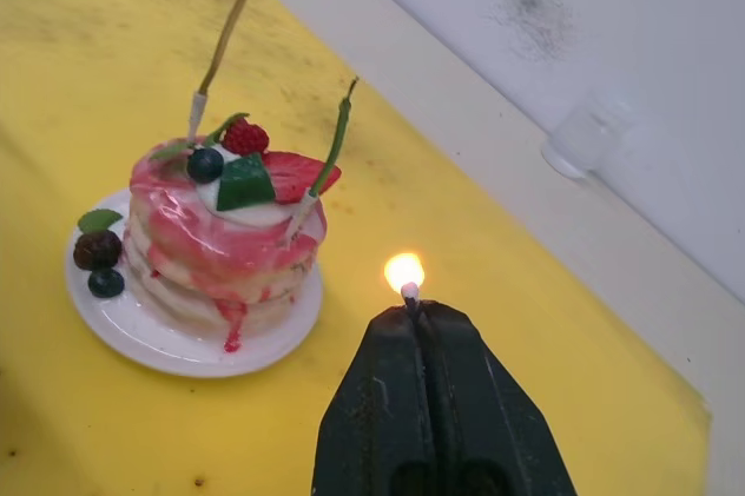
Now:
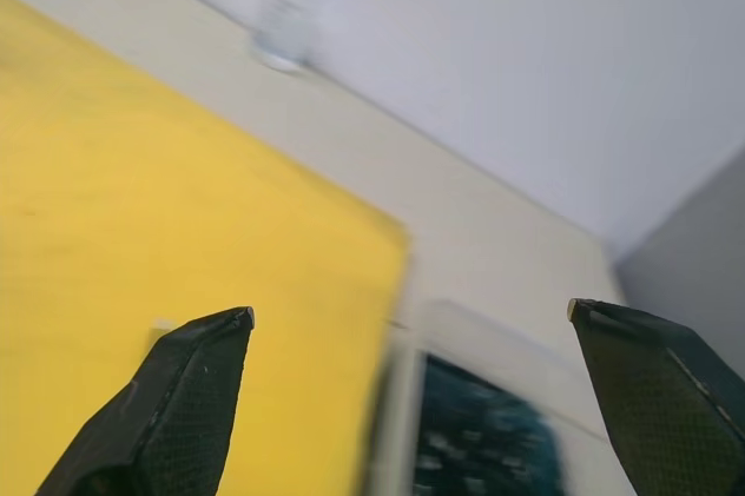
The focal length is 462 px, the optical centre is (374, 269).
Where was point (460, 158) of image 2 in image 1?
[738, 300]
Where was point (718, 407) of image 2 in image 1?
on the gripper
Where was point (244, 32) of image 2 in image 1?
[539, 133]
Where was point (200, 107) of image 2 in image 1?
[522, 229]
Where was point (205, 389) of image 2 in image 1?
on the gripper
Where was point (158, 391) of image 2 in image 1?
on the gripper
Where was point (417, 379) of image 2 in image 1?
out of view
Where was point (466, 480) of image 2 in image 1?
out of view
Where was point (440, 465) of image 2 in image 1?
out of view
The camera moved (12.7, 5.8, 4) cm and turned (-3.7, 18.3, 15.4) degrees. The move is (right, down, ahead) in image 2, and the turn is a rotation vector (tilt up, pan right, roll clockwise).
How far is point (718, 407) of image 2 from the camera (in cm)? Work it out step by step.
Match in image 1: it moves with the camera, so can't triangulate
Depth: about 6.1 cm
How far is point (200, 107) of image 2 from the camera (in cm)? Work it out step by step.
Match in image 1: (522, 229)
Lens distortion: small
Corrected for the turn = (522, 229) rotated by (3.7, -18.3, -15.4) degrees = (353, 184)
Shift in x = 353 - 200 = 153 px
Pixels from centre = 353 - 374 = -21 px
Depth = (focal length * move right - pixels from centre * move ahead) / shift = (462 * 12.7 - (-21) * 4) / 153 = (5867.4 - (-84)) / 153 = 5951.4 / 153 = 38.9 cm
